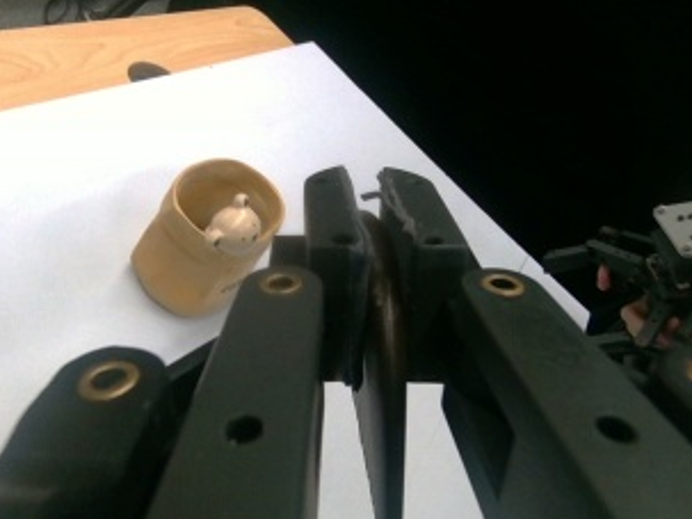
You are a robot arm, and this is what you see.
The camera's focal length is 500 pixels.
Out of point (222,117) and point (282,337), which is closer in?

Point (282,337).

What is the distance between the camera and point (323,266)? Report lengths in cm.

About 8.9 centimeters.

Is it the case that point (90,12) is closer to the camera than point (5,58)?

No.

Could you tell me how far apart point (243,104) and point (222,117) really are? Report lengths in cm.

About 3.8 centimeters.

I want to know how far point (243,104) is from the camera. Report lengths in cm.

About 49.6 centimeters.

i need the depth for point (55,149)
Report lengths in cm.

About 35.0 centimeters.

